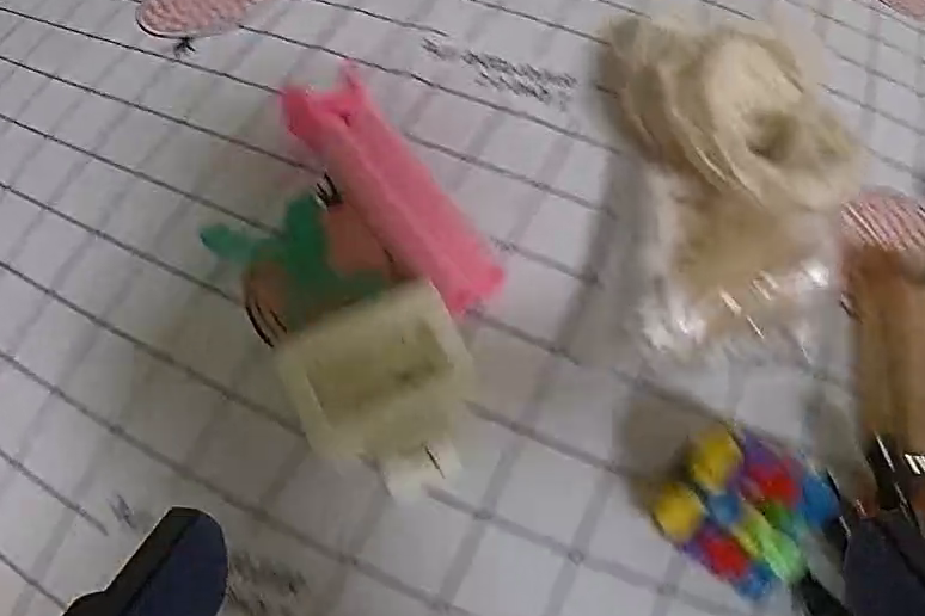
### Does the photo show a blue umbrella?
no

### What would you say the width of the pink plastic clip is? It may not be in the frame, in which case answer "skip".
0.027 meters

